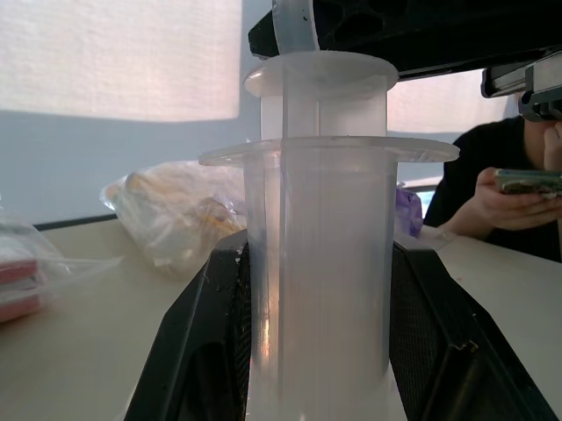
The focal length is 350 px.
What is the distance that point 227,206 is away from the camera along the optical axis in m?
0.447

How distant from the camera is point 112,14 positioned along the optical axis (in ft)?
2.036

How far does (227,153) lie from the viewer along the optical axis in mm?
82

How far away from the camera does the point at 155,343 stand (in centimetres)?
6.1

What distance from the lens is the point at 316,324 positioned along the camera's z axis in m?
0.080

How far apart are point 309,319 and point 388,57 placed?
6.2 cm

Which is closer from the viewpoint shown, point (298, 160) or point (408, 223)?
point (298, 160)

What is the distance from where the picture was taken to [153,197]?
0.474m

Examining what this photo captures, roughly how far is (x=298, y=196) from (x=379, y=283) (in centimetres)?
2.8

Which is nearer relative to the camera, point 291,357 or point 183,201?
point 291,357

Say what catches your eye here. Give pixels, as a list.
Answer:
- clear syringe (318, 188)

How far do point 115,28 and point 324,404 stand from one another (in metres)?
0.736

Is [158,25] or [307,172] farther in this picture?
[158,25]

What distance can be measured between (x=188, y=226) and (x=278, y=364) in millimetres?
337

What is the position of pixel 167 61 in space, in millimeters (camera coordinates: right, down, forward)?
(-234, -309, 713)

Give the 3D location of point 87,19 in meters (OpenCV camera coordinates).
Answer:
(-0.335, -0.334, 0.599)

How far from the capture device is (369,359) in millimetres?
83

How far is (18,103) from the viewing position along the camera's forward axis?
576 mm
